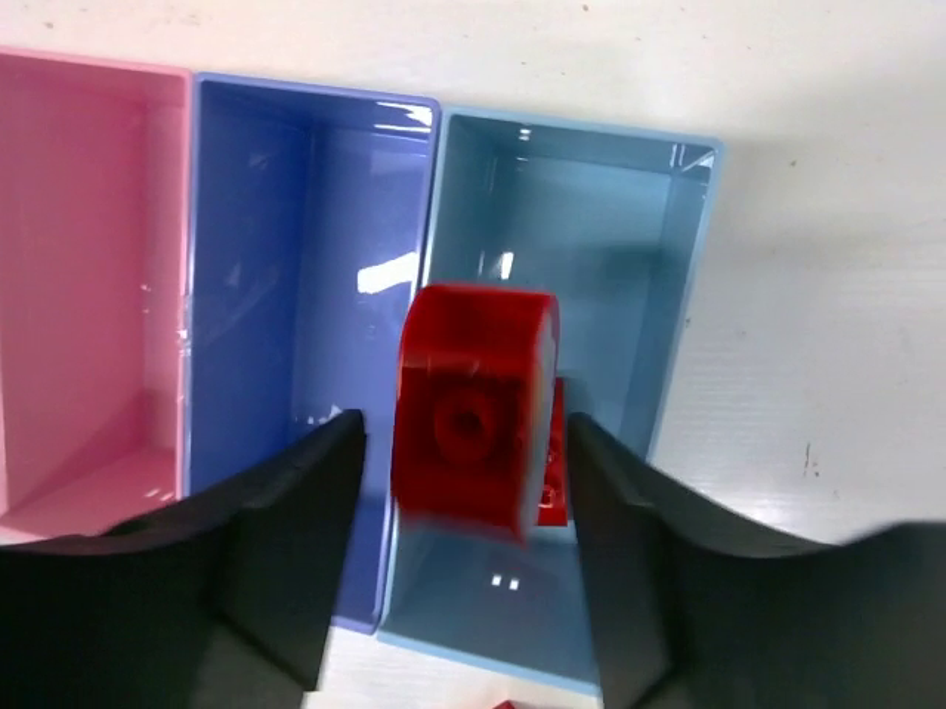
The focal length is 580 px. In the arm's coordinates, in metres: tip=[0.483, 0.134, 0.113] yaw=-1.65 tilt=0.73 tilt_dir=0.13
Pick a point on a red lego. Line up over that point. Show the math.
Red lego: pixel (478, 343)
Spot straight below the gripper: (463, 424)
Gap right in the image ≈ 0.006 m
Gap up in the image ≈ 0.024 m
Image right, in the arm's axes = (cos(yaw), sin(yaw)) = (cos(-1.65), sin(-1.65)) = (-0.079, -0.997)
Image up, in the arm's axes = (-sin(yaw), cos(yaw)) = (0.997, -0.079)
Move = gap right × image right + gap up × image up = 0.006 × (-0.079, -0.997) + 0.024 × (0.997, -0.079) = (0.023, -0.008) m
Target = tip + move = (0.483, 0.134) + (0.023, -0.008) = (0.506, 0.126) m
Length of the move = √(0.023² + (-0.008)²) = 0.024 m
Lined up before moving (within 0.02 m)? 0.024 ≥ 0.02, so no
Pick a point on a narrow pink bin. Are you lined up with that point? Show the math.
Narrow pink bin: pixel (93, 132)
Spot straight below the gripper: (463, 424)
Gap right in the image ≈ -0.157 m
Gap up in the image ≈ 0.090 m
Image right, in the arm's axes = (cos(yaw), sin(yaw)) = (cos(-1.65), sin(-1.65)) = (-0.079, -0.997)
Image up, in the arm's axes = (-sin(yaw), cos(yaw)) = (0.997, -0.079)
Move = gap right × image right + gap up × image up = -0.157 × (-0.079, -0.997) + 0.090 × (0.997, -0.079) = (0.102, 0.149) m
Target = tip + move = (0.483, 0.134) + (0.102, 0.149) = (0.585, 0.283) m
Length of the move = √(0.102² + 0.149²) = 0.181 m
Lined up (within 0.02 m)? 0.181 ≥ 0.02, so no
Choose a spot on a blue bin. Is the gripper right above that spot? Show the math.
Blue bin: pixel (314, 176)
Spot straight below the gripper: (463, 424)
Gap right in the image ≈ -0.082 m
Gap up in the image ≈ 0.075 m
Image right, in the arm's axes = (cos(yaw), sin(yaw)) = (cos(-1.65), sin(-1.65)) = (-0.079, -0.997)
Image up, in the arm's axes = (-sin(yaw), cos(yaw)) = (0.997, -0.079)
Move = gap right × image right + gap up × image up = -0.082 × (-0.079, -0.997) + 0.075 × (0.997, -0.079) = (0.081, 0.076) m
Target = tip + move = (0.483, 0.134) + (0.081, 0.076) = (0.564, 0.210) m
Length of the move = √(0.081² + 0.076²) = 0.111 m
Lined up (within 0.02 m)? 0.111 ≥ 0.02, so no
